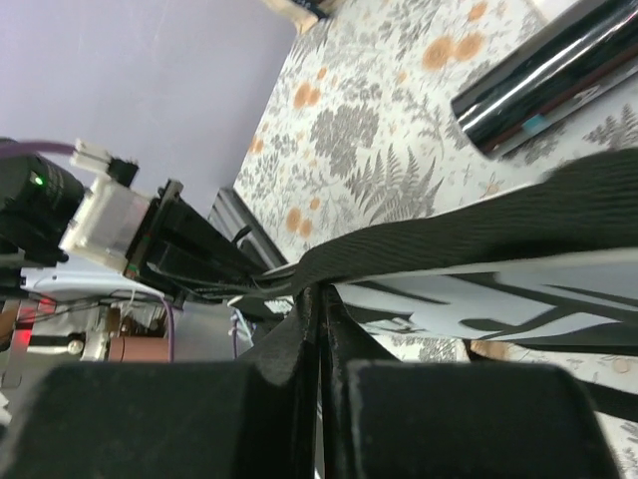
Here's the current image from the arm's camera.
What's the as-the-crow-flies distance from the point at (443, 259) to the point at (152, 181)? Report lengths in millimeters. 784 millimeters
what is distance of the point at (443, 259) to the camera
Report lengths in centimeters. 11.8 centimeters
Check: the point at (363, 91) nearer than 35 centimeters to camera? no
